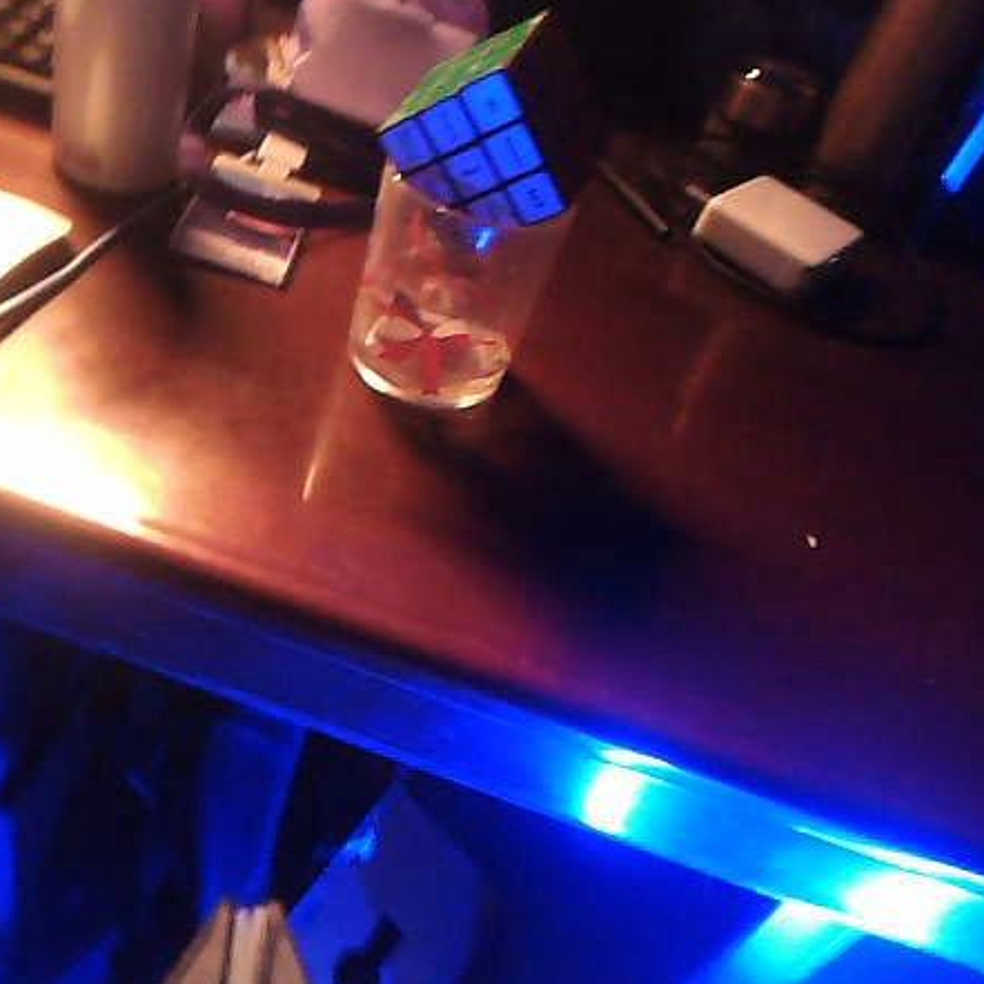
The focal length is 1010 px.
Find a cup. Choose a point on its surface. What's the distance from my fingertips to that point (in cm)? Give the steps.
Where the fingertips would meet: at (249, 919), depth ~ 9.5 cm
Cup: at (450, 283), depth ~ 40.8 cm
Forward = object depth - fingertip depth = 40.8 - 9.5 = 31.3 cm
Right of the fingertips ~ 5.1 cm
Down from the fingertips ~ -13.1 cm
Total distance = sqrt(forward**2 + right**2 + down**2) = sqrt(31.3**2 + 5.1**2 + (-13.1)**2) = 34.3 cm
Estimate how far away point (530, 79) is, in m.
0.36
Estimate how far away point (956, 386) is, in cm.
57.2
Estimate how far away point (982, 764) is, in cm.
36.6
